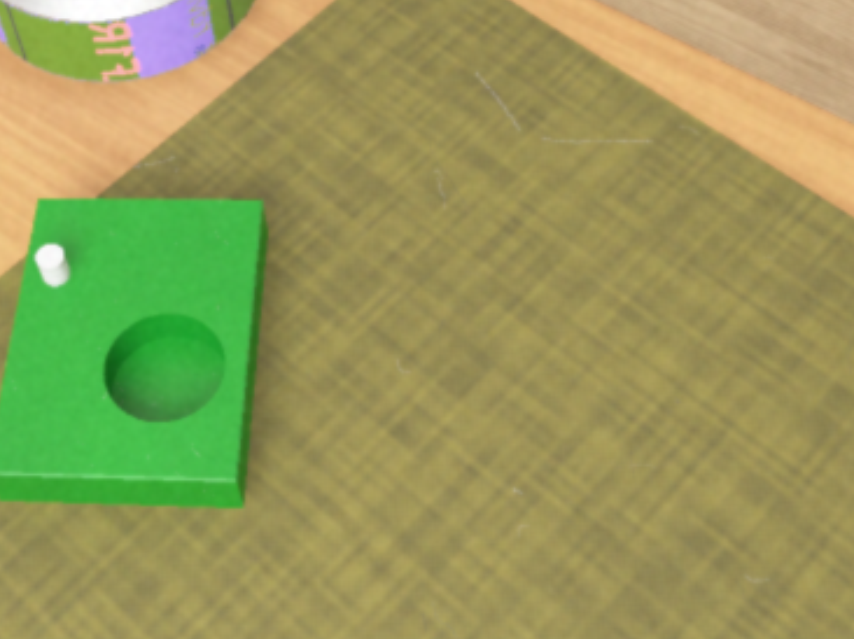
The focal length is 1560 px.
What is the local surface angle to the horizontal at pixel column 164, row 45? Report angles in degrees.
90 deg
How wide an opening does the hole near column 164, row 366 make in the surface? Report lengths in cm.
3 centimeters
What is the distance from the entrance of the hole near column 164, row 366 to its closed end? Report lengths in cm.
1 centimeter
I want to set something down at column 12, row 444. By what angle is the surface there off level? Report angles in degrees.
0 deg
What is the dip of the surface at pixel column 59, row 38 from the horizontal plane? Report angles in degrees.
90 deg
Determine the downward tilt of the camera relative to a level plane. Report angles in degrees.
60 deg
